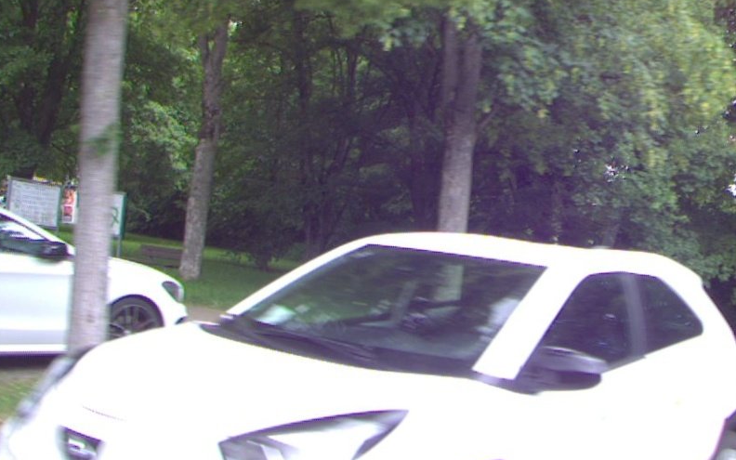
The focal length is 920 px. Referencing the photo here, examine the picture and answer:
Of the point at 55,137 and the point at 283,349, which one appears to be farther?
the point at 55,137

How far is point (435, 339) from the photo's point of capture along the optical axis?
4.75m

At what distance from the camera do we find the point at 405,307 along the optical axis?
484cm

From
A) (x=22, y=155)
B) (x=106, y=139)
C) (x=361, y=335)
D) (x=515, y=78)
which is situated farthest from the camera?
(x=22, y=155)

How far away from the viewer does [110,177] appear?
19.5 feet

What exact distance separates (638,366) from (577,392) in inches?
30.9

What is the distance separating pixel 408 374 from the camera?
310cm

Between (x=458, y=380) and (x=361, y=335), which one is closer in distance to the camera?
(x=458, y=380)

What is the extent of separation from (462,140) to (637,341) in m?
10.0

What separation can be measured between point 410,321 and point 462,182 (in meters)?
8.89

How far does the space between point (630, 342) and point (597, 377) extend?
83 cm

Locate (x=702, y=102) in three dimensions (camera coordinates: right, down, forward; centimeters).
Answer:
(485, -180, 1285)

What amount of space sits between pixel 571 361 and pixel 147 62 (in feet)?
84.9

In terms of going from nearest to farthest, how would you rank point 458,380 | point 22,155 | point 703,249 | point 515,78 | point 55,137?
point 458,380
point 515,78
point 703,249
point 22,155
point 55,137

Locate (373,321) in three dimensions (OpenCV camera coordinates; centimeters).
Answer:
(4, 43, 453)

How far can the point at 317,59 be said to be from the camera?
1086 inches

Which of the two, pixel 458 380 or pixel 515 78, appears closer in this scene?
pixel 458 380

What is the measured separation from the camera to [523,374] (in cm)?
318

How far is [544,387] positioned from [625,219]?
1875 centimetres

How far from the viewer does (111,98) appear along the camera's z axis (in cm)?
596

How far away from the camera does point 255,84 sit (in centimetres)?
3008

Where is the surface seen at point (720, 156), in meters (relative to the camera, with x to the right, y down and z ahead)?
(8.16, -1.66, 20.33)

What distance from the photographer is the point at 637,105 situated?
45.3 ft
